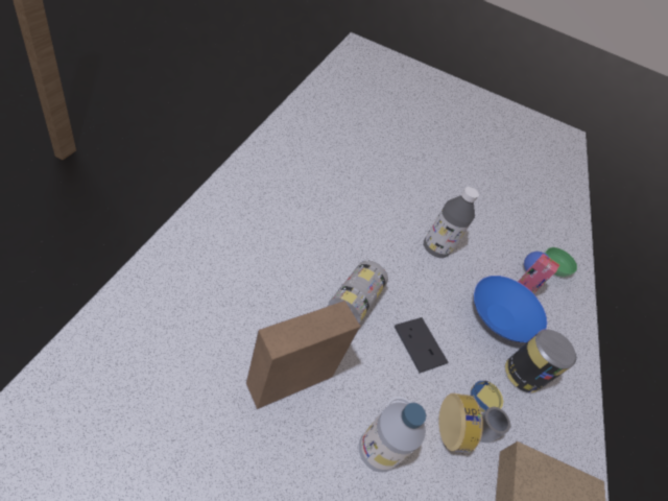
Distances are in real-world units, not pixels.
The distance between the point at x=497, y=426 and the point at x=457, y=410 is 113 mm.
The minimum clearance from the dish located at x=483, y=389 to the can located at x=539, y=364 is 39 mm.
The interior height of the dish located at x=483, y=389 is 8 mm.
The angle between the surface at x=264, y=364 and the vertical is 0°.
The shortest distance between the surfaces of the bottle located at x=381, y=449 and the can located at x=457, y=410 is 71 mm.
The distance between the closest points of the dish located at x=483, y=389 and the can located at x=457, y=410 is 44 mm.
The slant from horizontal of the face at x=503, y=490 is 90°.
